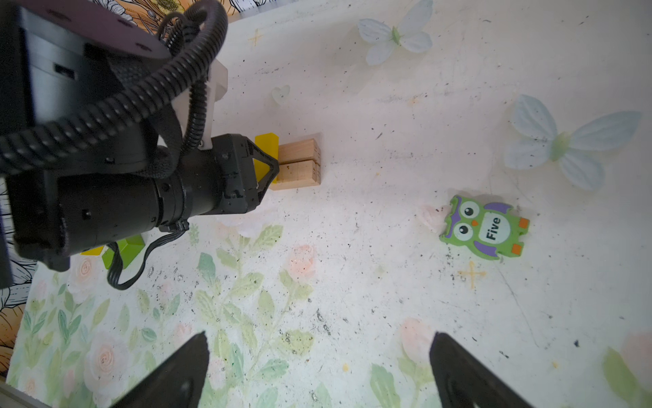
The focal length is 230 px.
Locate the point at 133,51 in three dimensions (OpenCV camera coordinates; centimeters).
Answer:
(-8.0, -6.6, 9.8)

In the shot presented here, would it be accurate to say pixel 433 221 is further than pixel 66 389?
No

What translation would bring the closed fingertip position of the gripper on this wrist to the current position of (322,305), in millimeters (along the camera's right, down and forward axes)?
(4, 56, 195)

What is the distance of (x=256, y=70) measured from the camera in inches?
15.80

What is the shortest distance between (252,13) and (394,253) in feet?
1.676

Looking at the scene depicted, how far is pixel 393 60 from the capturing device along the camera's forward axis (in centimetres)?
32.0

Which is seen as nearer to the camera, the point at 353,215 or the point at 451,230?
the point at 451,230

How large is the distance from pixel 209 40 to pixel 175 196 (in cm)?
10.5

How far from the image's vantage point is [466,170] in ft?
0.868

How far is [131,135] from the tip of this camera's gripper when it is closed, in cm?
13.0

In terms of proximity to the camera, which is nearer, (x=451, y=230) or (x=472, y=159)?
(x=451, y=230)

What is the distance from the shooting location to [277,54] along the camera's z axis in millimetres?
393

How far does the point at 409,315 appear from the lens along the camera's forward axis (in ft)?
0.841

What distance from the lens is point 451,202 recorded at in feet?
0.866

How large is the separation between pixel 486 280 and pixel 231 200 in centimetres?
27.0

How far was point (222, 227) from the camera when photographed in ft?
1.191

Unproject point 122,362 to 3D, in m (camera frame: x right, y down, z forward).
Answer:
(-0.333, 0.229, 0.381)

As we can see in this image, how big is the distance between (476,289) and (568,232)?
101mm

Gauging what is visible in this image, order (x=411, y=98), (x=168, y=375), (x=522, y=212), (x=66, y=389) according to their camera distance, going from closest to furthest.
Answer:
(x=168, y=375) → (x=522, y=212) → (x=411, y=98) → (x=66, y=389)

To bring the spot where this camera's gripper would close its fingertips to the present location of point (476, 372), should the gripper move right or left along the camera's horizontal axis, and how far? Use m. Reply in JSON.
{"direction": "right", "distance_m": 0.049}

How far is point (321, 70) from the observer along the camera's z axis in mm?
357

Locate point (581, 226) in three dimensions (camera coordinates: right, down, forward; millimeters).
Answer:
(256, 9, 223)

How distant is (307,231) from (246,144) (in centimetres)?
14.5

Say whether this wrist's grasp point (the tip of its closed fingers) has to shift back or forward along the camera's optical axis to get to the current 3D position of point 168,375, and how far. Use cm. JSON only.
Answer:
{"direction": "back", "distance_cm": 2.4}

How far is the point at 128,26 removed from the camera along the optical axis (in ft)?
0.381

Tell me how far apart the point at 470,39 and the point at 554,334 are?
0.326 meters

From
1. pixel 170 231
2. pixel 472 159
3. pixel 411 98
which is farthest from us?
pixel 411 98
